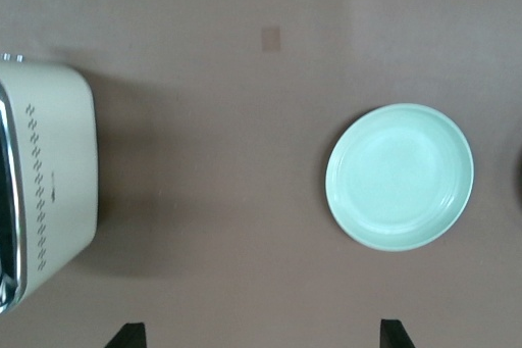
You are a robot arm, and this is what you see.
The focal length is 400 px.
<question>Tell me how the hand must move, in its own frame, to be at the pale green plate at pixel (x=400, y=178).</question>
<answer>right: 15.9cm, up: 3.3cm, forward: 37.9cm</answer>
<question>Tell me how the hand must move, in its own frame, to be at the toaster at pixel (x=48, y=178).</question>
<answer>left: 23.3cm, up: 4.5cm, forward: 23.3cm</answer>
